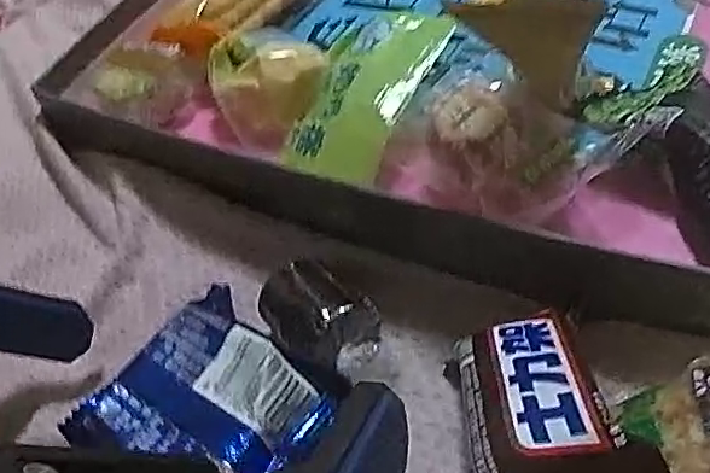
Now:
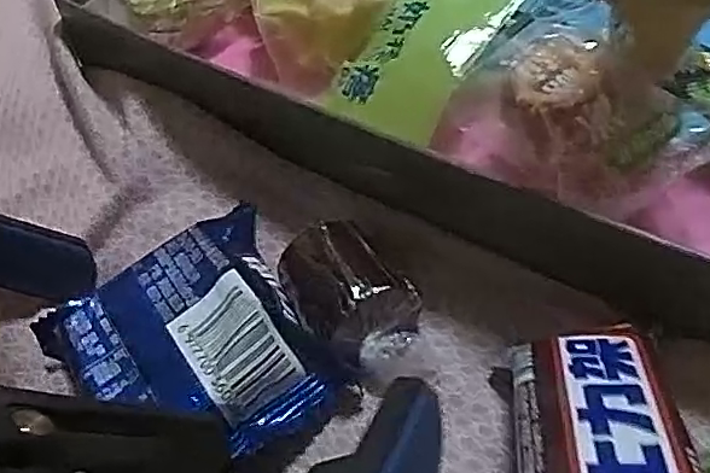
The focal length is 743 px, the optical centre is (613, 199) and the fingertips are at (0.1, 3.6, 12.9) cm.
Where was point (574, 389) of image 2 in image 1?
[505, 362]
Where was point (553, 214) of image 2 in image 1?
[481, 230]
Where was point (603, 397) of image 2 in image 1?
[528, 365]
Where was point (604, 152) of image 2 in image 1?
[515, 174]
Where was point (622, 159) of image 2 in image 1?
[531, 178]
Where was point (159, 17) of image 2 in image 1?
[129, 100]
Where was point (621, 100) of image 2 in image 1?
[526, 129]
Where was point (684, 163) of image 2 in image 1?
[583, 175]
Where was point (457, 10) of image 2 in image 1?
[384, 67]
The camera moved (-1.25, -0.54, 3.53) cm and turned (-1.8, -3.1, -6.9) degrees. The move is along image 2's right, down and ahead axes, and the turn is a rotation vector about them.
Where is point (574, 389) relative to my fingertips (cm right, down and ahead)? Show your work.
Same point in image 1: (505, 362)
Lens distortion: small
Corrected for the turn = (505, 362) rotated by (1.8, 3.1, 6.9) degrees = (529, 325)
Disparity in y = 325 - 389 = -64 px
Pixels from centre = 325 - 199 = 126 px
Depth = (focal length * move down - pixels from centre * move ahead) / disparity = (743 * (-0.54) - 126 * 3.53) / (-64) = (-401.22 - 444.78) / (-64) = -846 / (-64) = 13.2 cm
Right of the camera = (x - centre x) * depth / focal length = (574 - 613) * 13.2 / 743 = -0.7 cm
Down from the camera = (y - centre y) * depth / focal length = (389 - 199) * 13.2 / 743 = 3.4 cm
From the fingertips = (right, down, depth) - fingertips = (-0.7, 3.4, 13.2) - (0.1, 3.6, 12.9) = (-0.8, -0.2, 0.3) cm
Would closing now pinch that exact spot? yes
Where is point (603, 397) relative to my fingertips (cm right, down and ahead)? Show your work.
Same point in image 1: (528, 365)
Lens distortion: small
Corrected for the turn = (528, 365) rotated by (1.8, 3.1, 6.9) degrees = (551, 331)
Disparity in y = 331 - 397 = -66 px
Pixels from centre = 331 - 199 = 132 px
Depth = (focal length * move down - pixels from centre * move ahead) / disparity = (743 * (-0.54) - 132 * 3.53) / (-66) = (-401.22 - 465.96) / (-66) = -867.18 / (-66) = 13.1 cm
Right of the camera = (x - centre x) * depth / focal length = (603 - 613) * 13.1 / 743 = -0.2 cm
Down from the camera = (y - centre y) * depth / focal length = (397 - 199) * 13.1 / 743 = 3.5 cm
From the fingertips = (right, down, depth) - fingertips = (-0.2, 3.5, 13.1) - (0.1, 3.6, 12.9) = (-0.3, -0.1, 0.2) cm
Would closing now pinch that exact spot? yes
